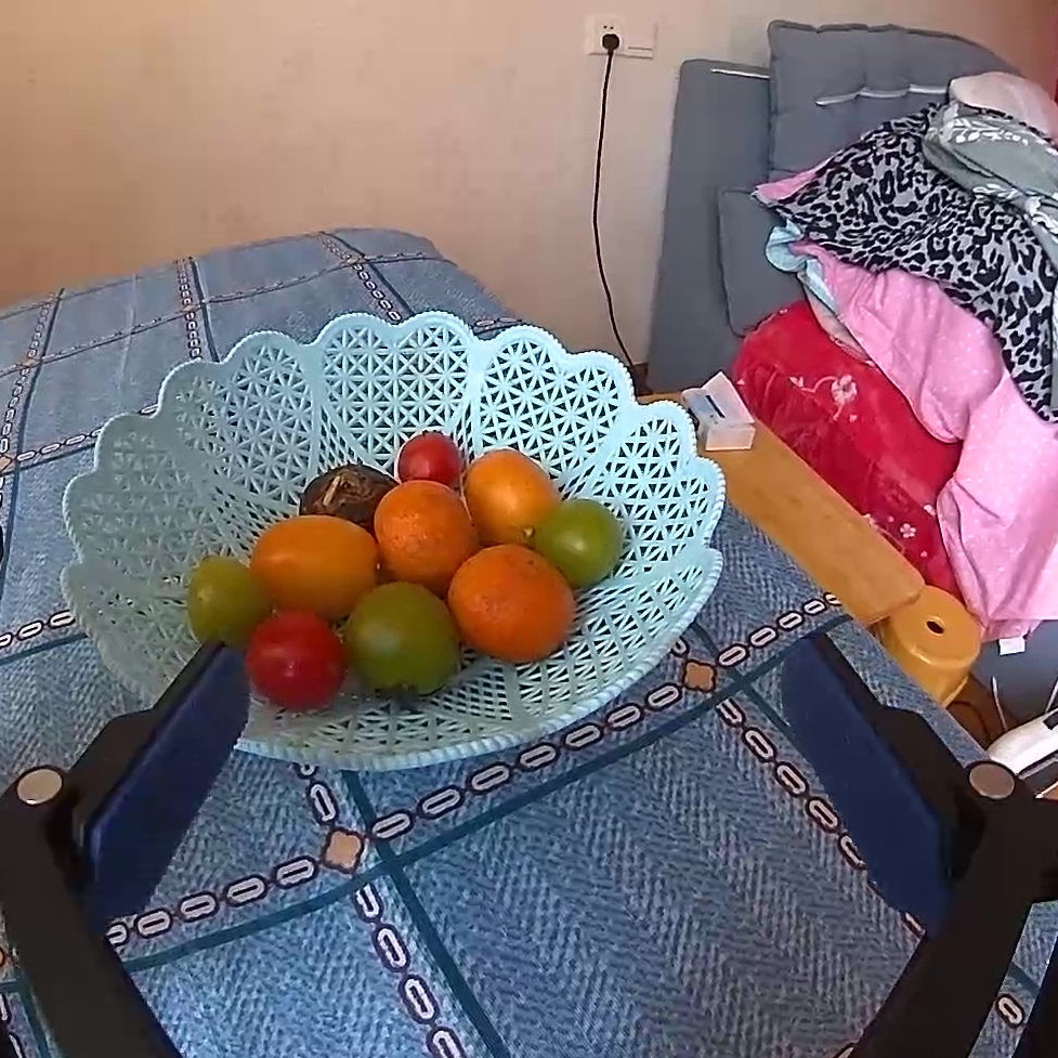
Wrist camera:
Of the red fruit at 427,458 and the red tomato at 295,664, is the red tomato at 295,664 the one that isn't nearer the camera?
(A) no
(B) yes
A
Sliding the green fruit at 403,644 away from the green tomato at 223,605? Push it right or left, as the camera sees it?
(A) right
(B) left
A
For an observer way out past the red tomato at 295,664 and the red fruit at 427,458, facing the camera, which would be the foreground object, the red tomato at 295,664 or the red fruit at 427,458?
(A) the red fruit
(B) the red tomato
A
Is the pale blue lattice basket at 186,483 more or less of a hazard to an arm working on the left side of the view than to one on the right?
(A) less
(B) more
B
